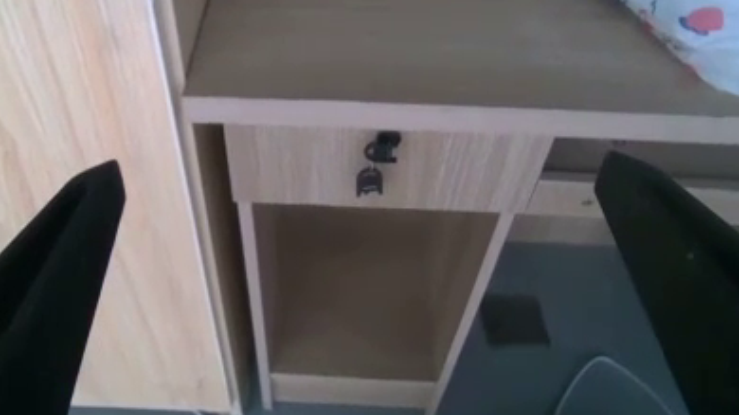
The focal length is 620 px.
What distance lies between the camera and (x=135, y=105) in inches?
19.47

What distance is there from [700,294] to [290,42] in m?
0.494

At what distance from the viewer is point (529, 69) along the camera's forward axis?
0.559 m

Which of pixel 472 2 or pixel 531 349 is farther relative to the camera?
pixel 531 349

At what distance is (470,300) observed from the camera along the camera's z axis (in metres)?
0.784

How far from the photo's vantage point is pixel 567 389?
3.654 ft

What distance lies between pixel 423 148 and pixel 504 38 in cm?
12.7

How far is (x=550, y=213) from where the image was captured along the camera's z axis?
640 mm

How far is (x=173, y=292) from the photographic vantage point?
700mm

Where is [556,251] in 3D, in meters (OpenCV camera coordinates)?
(0.362, 0.089, 1.284)

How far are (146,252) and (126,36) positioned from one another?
269 mm

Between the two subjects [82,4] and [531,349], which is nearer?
[82,4]

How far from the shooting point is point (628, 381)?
1.133 meters

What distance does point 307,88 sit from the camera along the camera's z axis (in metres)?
0.517

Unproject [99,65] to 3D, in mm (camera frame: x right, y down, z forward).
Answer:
(-210, -110, 463)

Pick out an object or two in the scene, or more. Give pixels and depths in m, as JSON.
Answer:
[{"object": "key", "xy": [370, 180], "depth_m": 0.566}]

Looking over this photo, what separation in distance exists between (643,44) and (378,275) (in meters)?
0.609

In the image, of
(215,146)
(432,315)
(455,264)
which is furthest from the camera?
(432,315)
